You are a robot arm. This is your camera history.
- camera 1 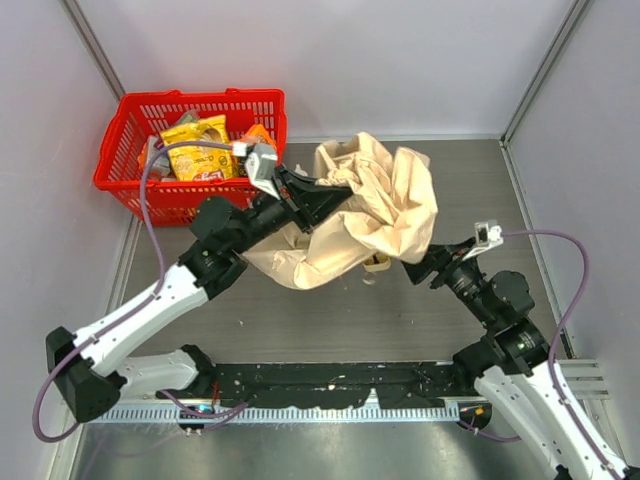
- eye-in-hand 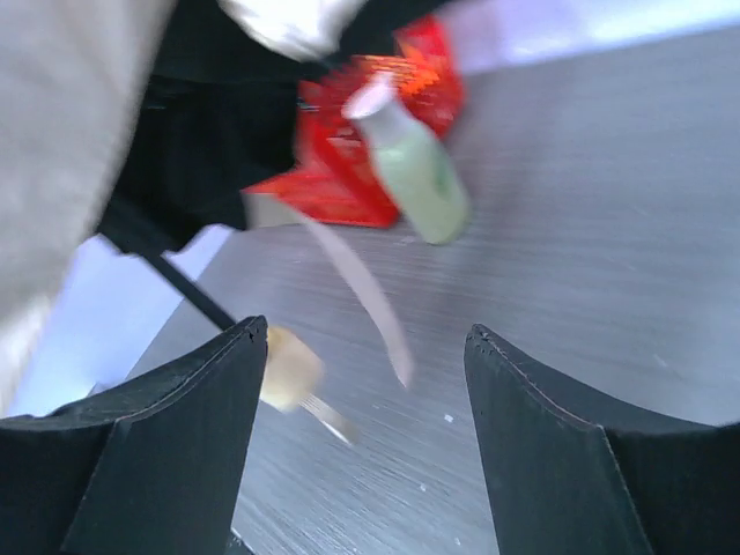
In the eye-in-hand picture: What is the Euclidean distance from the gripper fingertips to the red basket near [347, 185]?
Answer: 0.393m.
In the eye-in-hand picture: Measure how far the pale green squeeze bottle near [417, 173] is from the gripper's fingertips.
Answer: 0.334m.
